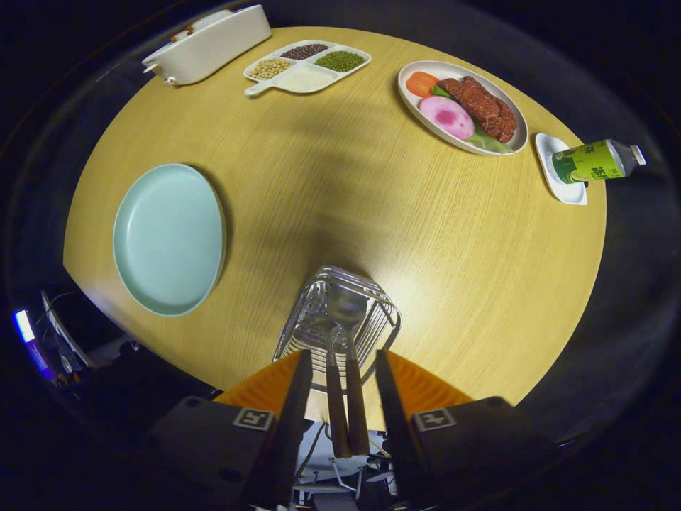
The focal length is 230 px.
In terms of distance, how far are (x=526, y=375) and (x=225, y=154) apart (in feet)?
1.91

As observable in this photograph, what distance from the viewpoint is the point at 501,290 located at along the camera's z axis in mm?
236

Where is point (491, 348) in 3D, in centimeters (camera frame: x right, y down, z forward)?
(20.1, 14.0, 23.9)

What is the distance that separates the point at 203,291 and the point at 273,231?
118 millimetres

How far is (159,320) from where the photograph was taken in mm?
264

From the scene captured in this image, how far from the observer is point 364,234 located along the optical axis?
0.24 m

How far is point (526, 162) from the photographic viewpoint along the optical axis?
0.737 feet

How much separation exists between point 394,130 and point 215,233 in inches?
9.84

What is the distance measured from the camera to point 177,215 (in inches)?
9.56

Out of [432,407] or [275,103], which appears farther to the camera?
[275,103]

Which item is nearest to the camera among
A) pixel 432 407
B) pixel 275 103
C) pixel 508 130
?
pixel 432 407

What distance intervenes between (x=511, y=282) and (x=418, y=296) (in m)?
0.13

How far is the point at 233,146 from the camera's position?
24.3 cm

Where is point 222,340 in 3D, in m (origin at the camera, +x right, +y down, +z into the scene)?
(-0.154, 0.123, 0.254)

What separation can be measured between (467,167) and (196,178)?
329 millimetres

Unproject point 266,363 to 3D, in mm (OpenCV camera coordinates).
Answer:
(-94, 153, 250)

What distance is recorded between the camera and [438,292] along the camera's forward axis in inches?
9.45

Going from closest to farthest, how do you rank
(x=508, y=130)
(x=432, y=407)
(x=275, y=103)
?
(x=432, y=407) → (x=508, y=130) → (x=275, y=103)

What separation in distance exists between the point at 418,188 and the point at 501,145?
0.14 metres

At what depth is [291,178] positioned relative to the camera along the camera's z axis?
0.24m

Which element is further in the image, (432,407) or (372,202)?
(372,202)

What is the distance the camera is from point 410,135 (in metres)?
0.23
